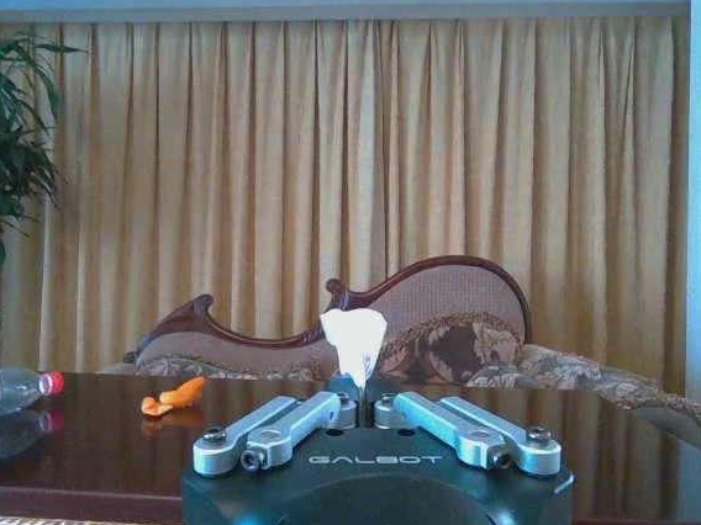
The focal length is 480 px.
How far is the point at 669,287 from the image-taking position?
8.260 feet

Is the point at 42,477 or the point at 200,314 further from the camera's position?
the point at 200,314

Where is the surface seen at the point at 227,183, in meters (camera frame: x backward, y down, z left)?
(-2.589, -0.427, 0.659)

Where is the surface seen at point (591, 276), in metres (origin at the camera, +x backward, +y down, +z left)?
(-2.512, 0.074, -1.238)

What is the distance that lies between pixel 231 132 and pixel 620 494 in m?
2.500

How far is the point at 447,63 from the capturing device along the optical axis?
2614 millimetres

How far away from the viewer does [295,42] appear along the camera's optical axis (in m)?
2.603

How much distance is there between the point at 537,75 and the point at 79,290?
106.53 inches

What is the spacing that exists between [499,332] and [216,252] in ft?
5.031

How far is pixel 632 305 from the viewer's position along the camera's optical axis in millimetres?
2561

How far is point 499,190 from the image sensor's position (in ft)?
8.524

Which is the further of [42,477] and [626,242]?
[626,242]

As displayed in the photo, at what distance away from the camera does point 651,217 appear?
2.552 metres

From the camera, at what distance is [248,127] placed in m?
2.594

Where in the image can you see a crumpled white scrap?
[353,337]

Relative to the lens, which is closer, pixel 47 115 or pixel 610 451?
pixel 610 451

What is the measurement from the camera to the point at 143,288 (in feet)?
8.518

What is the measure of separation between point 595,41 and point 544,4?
1.263ft
